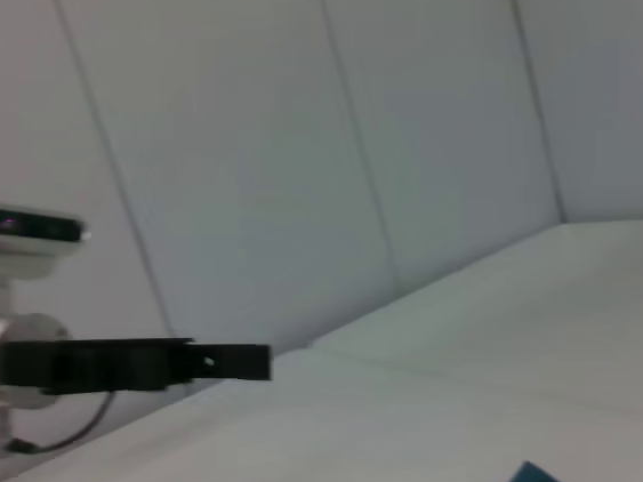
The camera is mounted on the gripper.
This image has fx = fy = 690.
What depth would a depth sensor at the camera report for the point at [471, 189]?
=> around 117.6 cm
What depth would a depth sensor at the camera report for the point at [231, 49]?
=> around 95.3 cm
What depth would a depth sensor at the camera report for the point at [200, 211]?
=> around 92.8 cm
What depth would a depth sensor at the camera report for the point at [297, 351]?
=> around 95.9 cm
